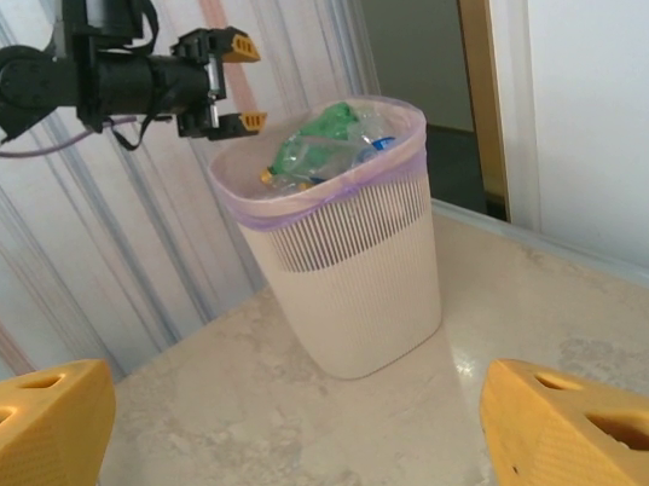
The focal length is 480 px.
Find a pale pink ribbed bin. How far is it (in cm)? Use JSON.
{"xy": [342, 248], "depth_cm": 52.5}
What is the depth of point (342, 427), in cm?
58.5
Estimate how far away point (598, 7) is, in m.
0.60
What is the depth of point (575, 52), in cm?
65.7
